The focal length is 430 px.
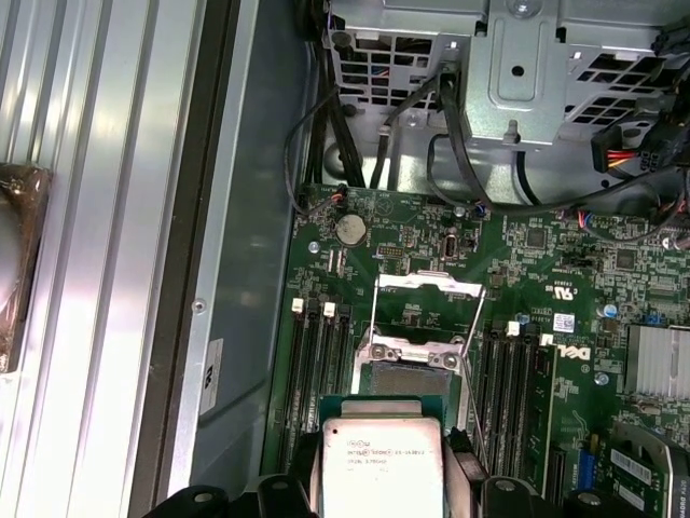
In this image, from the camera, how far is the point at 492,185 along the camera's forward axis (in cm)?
29.9

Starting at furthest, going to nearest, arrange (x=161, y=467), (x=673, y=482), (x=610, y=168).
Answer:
(x=610, y=168)
(x=673, y=482)
(x=161, y=467)

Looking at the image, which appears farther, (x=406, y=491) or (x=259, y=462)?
(x=259, y=462)

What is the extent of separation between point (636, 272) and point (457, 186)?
0.13 meters

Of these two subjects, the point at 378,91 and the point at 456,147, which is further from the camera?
the point at 378,91

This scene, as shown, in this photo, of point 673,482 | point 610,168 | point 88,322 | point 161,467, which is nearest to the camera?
point 161,467

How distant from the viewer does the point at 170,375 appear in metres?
0.14

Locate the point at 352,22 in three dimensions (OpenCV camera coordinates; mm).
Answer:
(4, -126, 219)

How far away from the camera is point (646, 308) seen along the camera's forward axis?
0.895 feet

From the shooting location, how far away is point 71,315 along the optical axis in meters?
0.32

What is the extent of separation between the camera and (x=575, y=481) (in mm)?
268

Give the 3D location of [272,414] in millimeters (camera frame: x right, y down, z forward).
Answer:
(-47, 99, 283)

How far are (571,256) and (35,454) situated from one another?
0.41 metres

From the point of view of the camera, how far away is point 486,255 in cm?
28.3

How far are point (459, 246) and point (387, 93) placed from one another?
4.45 inches

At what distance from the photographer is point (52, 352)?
322 mm

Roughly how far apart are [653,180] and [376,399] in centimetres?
25.0

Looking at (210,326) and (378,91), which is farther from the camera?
(378,91)

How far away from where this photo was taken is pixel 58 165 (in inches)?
13.10

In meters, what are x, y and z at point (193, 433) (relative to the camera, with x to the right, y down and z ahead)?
(-0.049, 0.055, 0.138)

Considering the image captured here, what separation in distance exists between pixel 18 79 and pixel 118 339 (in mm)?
225

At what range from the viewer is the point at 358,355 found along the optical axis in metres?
0.28

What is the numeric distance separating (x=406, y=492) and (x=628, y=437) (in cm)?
16.5
